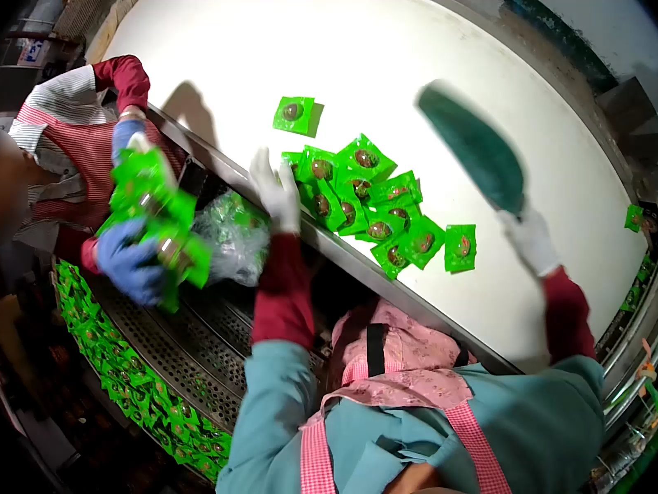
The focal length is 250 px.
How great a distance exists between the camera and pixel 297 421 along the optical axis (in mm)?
268

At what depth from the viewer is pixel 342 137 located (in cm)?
49.5

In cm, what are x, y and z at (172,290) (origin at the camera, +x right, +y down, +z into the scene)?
(-23.0, 6.5, 31.6)

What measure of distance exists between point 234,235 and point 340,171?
0.460 metres

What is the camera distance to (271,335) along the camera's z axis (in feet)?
1.182

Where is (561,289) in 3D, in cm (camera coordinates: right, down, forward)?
(38.9, 7.6, 28.2)

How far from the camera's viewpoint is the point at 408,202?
1.508ft

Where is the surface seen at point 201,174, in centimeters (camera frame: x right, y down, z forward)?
(-39.2, -22.0, 68.2)

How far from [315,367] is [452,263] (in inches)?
25.95

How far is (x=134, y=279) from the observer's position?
0.259 m

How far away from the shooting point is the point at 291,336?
37.0 centimetres

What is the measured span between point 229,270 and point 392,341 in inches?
20.38

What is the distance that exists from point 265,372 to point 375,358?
0.654 feet

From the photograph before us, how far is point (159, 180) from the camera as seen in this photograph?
0.743 ft

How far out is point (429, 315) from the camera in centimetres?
50.0

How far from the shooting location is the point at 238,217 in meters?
0.749
